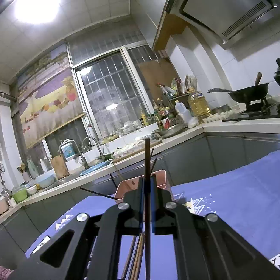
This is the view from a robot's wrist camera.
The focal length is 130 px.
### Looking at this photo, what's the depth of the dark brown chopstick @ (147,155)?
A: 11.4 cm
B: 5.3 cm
A

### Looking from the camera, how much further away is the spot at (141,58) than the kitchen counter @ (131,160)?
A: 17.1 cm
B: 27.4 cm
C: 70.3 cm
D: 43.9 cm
C

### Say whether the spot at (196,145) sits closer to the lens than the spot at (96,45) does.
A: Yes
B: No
A

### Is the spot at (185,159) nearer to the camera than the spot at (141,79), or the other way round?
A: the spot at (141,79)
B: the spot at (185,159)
B

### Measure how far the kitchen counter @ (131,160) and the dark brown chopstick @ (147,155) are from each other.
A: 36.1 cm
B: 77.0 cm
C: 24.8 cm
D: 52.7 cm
B

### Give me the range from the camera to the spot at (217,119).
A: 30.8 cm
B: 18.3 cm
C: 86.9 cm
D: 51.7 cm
C

